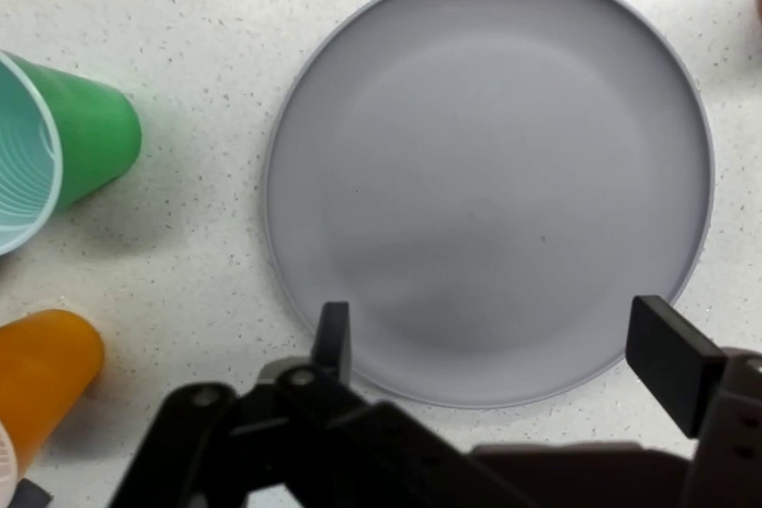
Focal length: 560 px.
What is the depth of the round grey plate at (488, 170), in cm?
33.4
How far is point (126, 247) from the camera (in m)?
0.356
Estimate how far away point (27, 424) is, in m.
0.277
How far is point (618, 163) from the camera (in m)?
0.336
